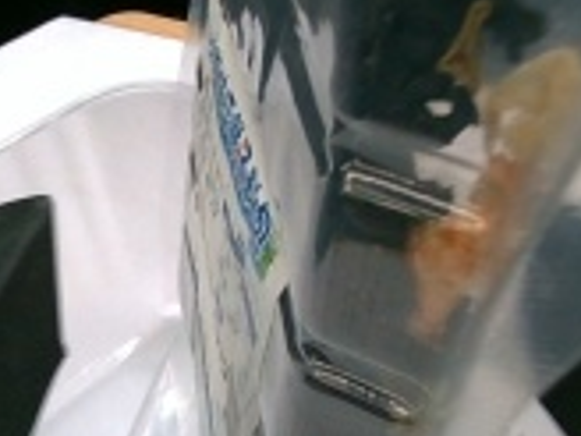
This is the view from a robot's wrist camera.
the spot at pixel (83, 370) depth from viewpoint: 10.4 inches
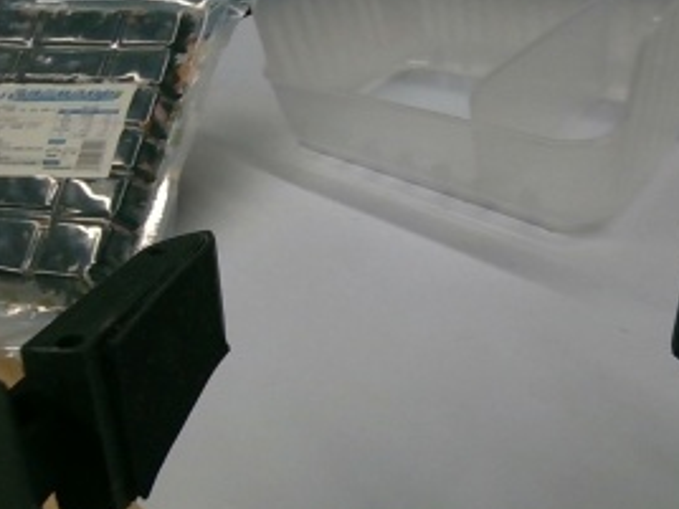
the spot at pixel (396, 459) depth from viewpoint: 7.0 inches
